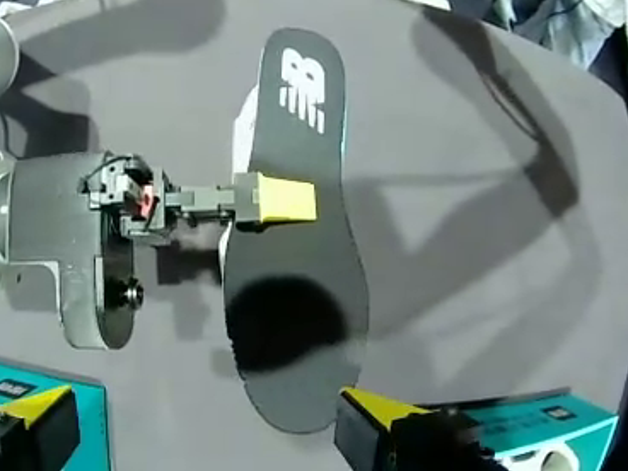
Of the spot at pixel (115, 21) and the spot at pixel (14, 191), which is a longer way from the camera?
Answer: The spot at pixel (115, 21) is further away.
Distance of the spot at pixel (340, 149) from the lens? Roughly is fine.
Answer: Roughly 9 inches.
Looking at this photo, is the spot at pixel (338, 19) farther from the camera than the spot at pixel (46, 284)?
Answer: Yes
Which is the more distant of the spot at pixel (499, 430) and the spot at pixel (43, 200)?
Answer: The spot at pixel (499, 430) is farther.
